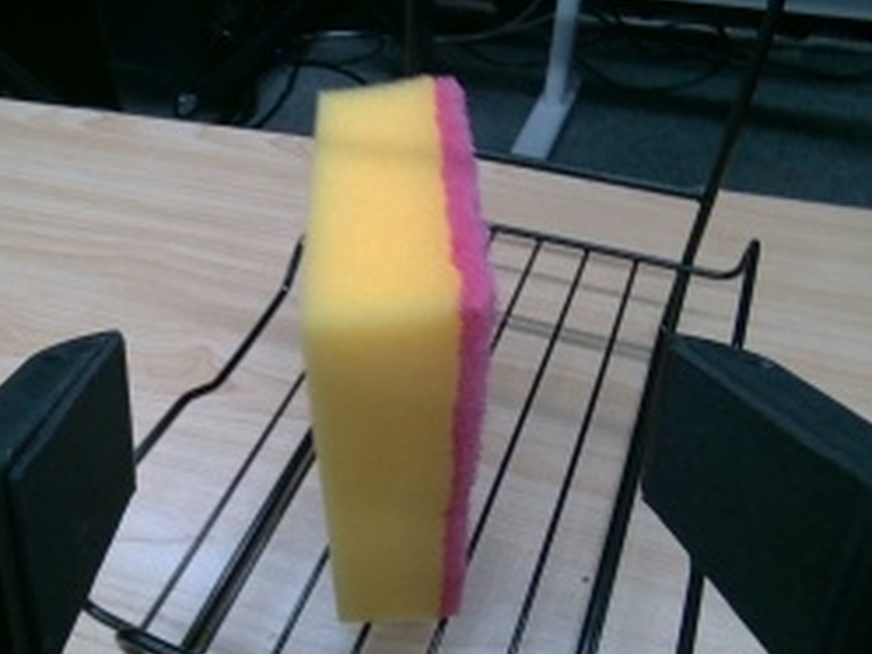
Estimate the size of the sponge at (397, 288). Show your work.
Physical span ~ 12.2 cm
Edges: (397, 82), (397, 617)
Span in the image = 617 - 82 = 535 px
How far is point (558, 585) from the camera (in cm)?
22.9
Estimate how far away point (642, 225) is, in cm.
33.9
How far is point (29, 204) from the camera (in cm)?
39.9
